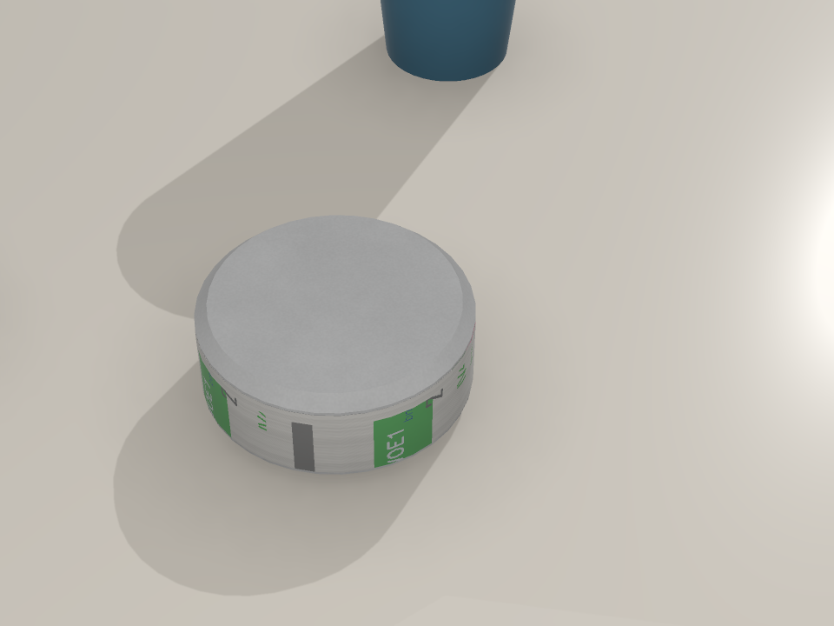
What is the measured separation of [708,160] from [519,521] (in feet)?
0.606

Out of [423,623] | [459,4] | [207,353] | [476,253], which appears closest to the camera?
[423,623]

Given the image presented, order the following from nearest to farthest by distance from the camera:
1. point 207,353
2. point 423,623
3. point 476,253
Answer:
1. point 423,623
2. point 207,353
3. point 476,253

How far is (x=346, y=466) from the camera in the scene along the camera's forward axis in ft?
1.458

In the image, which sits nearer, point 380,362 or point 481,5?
point 380,362

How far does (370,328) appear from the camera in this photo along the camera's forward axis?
1.465ft

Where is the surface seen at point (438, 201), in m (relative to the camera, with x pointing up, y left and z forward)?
(0.040, -0.008, 0.542)

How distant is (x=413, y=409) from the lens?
437mm

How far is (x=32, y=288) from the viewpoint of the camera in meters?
0.508

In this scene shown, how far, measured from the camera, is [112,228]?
1.740ft

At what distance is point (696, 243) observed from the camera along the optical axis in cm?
52.7

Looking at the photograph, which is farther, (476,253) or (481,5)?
(481,5)

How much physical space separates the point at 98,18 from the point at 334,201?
0.153m

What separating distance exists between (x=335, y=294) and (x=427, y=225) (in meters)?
0.085

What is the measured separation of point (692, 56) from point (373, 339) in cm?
23.3

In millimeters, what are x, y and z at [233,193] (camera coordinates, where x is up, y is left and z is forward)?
(43, 66, 544)

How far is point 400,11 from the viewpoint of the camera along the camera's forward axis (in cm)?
57.7

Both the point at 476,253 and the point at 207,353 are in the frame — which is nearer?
the point at 207,353

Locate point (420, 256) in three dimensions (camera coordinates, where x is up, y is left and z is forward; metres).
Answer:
(0.017, -0.001, 0.469)

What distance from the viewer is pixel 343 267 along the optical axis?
0.465 metres

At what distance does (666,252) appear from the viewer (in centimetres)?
52.4

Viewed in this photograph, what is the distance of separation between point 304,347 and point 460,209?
0.390 feet

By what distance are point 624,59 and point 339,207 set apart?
0.471ft
